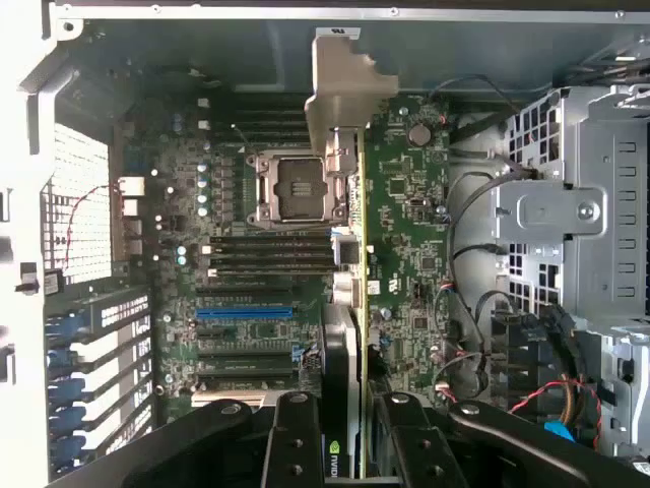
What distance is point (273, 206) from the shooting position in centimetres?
37.3

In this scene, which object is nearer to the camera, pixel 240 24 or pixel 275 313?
pixel 240 24

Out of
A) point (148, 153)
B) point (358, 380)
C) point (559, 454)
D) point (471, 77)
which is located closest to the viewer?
point (559, 454)

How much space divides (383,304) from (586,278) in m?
0.169

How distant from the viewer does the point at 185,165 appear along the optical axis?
0.376 m

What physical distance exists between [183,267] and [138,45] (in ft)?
0.623

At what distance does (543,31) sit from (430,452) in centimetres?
27.5

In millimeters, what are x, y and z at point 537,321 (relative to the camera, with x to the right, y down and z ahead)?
(160, 55, 298)

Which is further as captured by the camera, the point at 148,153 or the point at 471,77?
the point at 148,153

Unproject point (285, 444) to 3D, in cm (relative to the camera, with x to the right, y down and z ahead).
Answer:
(-0.8, 4.1, 8.3)

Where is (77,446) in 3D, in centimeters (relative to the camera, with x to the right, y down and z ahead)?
(-16.5, 13.2, 26.4)

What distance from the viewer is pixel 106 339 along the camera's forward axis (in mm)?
294

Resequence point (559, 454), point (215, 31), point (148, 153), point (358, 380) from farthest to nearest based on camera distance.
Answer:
point (148, 153) > point (215, 31) > point (358, 380) > point (559, 454)

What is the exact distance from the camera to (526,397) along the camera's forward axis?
31.7 centimetres

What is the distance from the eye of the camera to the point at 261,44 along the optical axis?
28.5cm

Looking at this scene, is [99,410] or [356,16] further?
[99,410]

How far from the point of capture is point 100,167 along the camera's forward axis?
0.324 m

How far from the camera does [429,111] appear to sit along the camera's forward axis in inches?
15.03

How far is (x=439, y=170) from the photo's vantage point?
0.384m

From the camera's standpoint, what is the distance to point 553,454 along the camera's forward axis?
8.1 centimetres

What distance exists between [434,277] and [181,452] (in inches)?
13.18

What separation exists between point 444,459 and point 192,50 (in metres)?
0.309

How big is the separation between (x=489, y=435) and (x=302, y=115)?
0.336 metres
